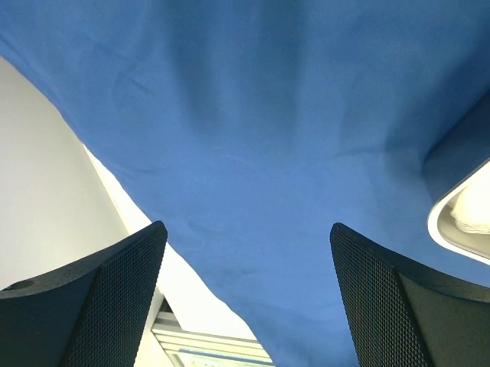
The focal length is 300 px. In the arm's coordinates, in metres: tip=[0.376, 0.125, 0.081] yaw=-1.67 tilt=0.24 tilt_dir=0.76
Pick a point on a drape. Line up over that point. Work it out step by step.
Drape: pixel (290, 154)
Spot straight below the gripper: (265, 157)
Gap right in the image ≈ 0.016 m
Gap up in the image ≈ 0.005 m
Image right, in the arm's axes = (cos(yaw), sin(yaw)) = (cos(-1.67), sin(-1.67)) = (-0.099, -0.995)
Image up, in the arm's axes = (-sin(yaw), cos(yaw)) = (0.995, -0.099)
Move = gap right * image right + gap up * image up = 0.016 * (-0.099, -0.995) + 0.005 * (0.995, -0.099) = (0.003, -0.016) m
Goal = tip + move = (0.376, 0.125) + (0.003, -0.016) = (0.379, 0.109) m
Length of the move = sqrt(0.003^2 + (-0.016)^2) = 0.016 m
Lined up before the move (within 0.02 m)? 0.016 < 0.02, so yes
